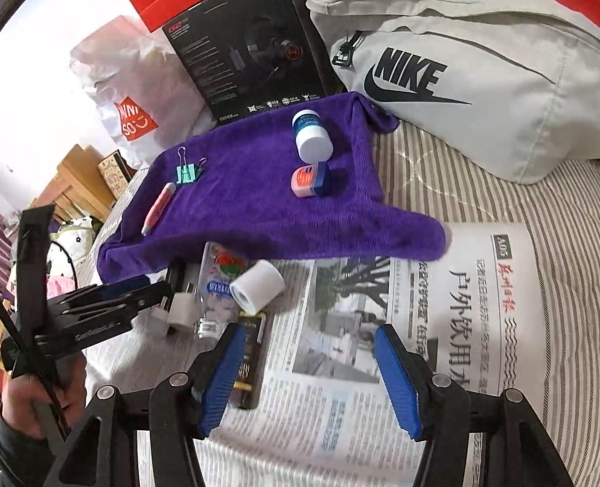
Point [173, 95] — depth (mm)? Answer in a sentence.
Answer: Point [173, 95] is at a depth of 361 mm.
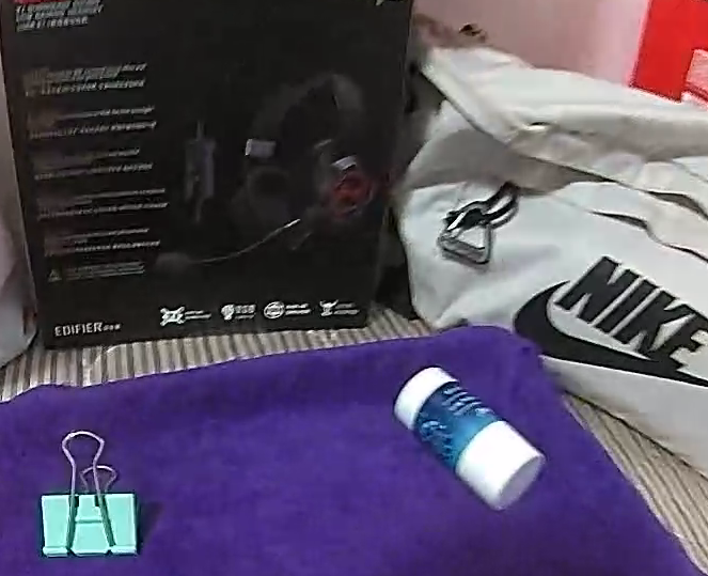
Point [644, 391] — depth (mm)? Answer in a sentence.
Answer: Point [644, 391] is at a depth of 370 mm.
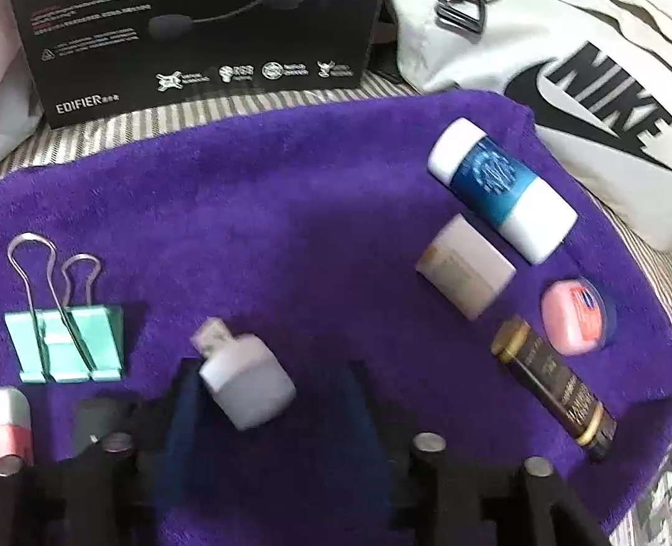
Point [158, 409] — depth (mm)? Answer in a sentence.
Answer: Point [158, 409] is at a depth of 86 mm.
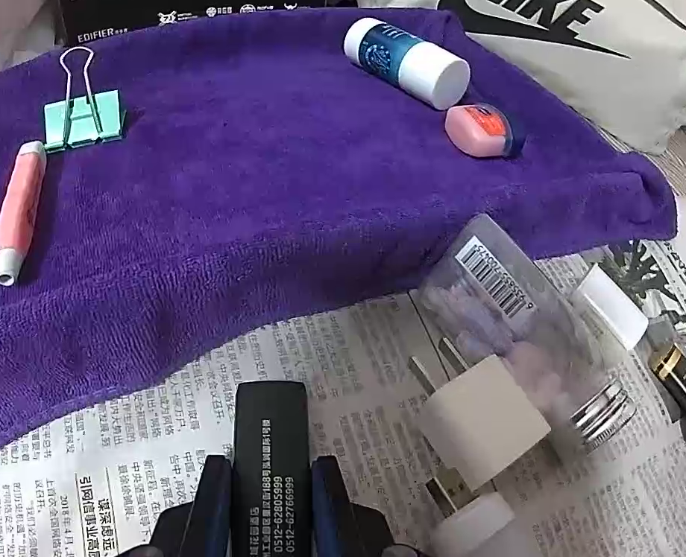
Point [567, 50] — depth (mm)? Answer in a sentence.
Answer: Point [567, 50] is at a depth of 286 mm.
